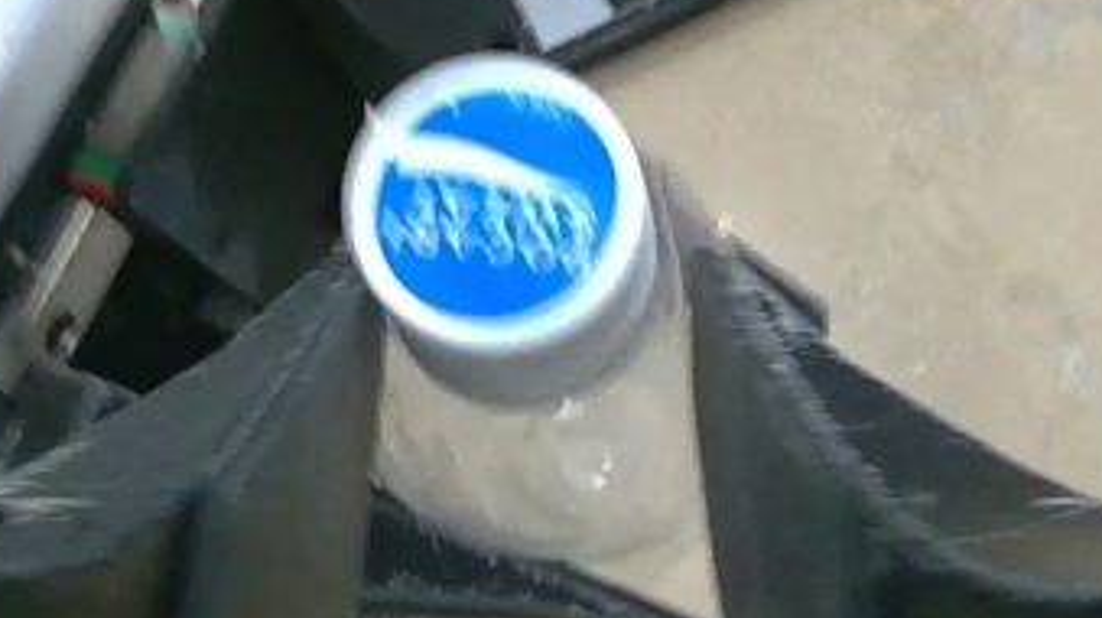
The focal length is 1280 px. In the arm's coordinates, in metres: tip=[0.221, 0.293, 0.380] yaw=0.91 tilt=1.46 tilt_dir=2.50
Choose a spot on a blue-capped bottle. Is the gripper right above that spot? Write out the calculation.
Blue-capped bottle: at (511, 229)
Going straight down, the gripper lands at: (537, 280)
Error right in the image: about 0.003 m
Error up in the image: about -0.009 m (as if seen from straight overhead; perspective puts the point's pixel above the landing spot)
Image right, in the arm's axes = (cos(yaw), sin(yaw)) = (cos(0.91), sin(0.91)) = (0.614, 0.790)
Image up, in the arm's axes = (-sin(yaw), cos(yaw)) = (-0.790, 0.614)
Move = error right * image right + error up * image up = 0.003 * (0.614, 0.790) + (-0.009) * (-0.790, 0.614) = (0.009, -0.003) m
Goal = tip + move = (0.221, 0.293) + (0.009, -0.003) = (0.230, 0.290) m
Distance to move = sqrt(0.009^2 + (-0.003)^2) = 0.009 m
Lined up (within 0.02 m)? 0.009 < 0.02, so yes
